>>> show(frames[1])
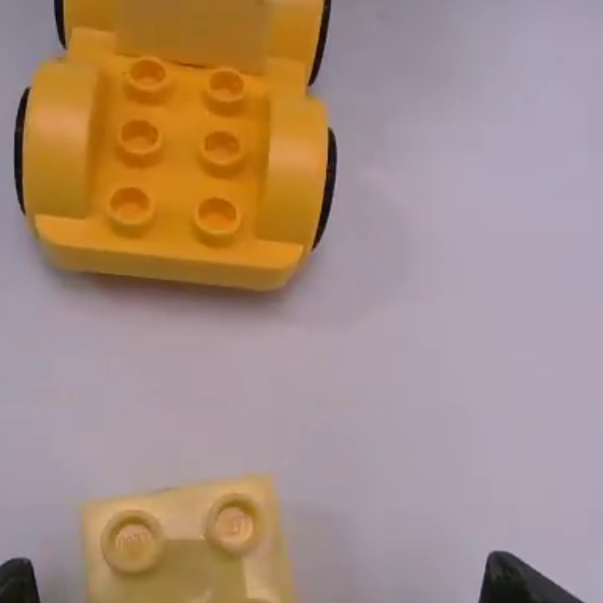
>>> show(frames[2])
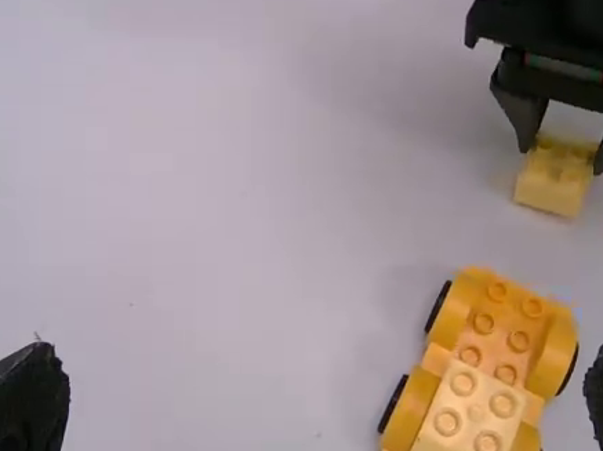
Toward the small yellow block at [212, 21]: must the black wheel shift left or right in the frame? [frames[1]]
Left.

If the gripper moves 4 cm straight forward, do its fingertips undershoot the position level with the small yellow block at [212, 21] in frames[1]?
Yes.

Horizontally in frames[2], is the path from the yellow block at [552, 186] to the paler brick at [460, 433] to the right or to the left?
Left.

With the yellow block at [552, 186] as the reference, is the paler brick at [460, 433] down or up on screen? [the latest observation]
Down.

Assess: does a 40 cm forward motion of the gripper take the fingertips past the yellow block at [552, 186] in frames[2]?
Yes.

